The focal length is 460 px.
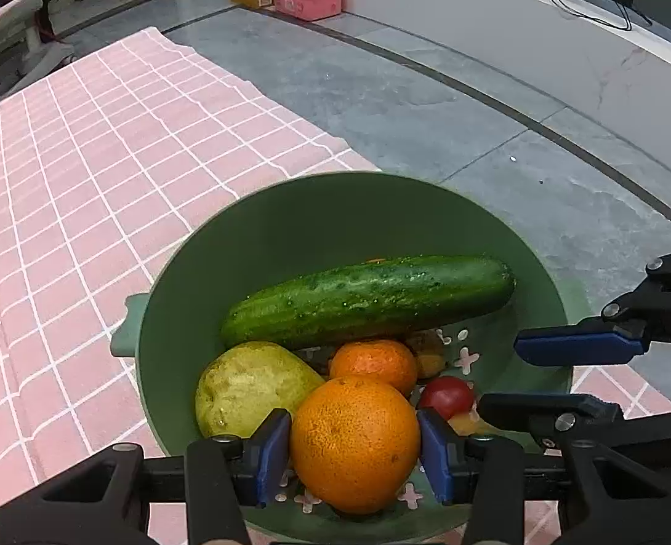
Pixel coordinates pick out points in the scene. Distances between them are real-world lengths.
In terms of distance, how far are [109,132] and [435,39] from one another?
1.43 m

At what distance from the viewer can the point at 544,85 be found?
4.257 feet

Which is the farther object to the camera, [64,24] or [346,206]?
[64,24]

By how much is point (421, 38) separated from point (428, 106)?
1.802ft

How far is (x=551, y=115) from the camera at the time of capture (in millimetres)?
1222

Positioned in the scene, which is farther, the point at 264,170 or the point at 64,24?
the point at 64,24

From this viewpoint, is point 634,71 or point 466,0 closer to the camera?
point 634,71

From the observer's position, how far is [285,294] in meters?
0.23

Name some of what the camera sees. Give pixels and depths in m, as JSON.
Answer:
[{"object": "pink checked tablecloth", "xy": [17, 267], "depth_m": 0.335}, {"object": "green bowl", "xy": [293, 194], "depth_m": 0.259}, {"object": "red tomato", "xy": [449, 393], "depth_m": 0.231}, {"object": "cucumber", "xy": [369, 295], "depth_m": 0.220}, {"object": "yellow-green pear", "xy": [245, 384], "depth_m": 0.196}]

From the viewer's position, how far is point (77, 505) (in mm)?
64

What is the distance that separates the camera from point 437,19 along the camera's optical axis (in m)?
1.47

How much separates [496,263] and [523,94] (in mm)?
1328

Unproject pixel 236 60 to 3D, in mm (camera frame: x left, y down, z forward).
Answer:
(358, -762, 1501)

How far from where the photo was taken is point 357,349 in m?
0.23

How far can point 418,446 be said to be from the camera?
0.448ft

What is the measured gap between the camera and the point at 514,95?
1294mm

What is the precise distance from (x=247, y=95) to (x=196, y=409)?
1.287ft

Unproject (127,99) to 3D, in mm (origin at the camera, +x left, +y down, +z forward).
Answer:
(264, -223, 513)
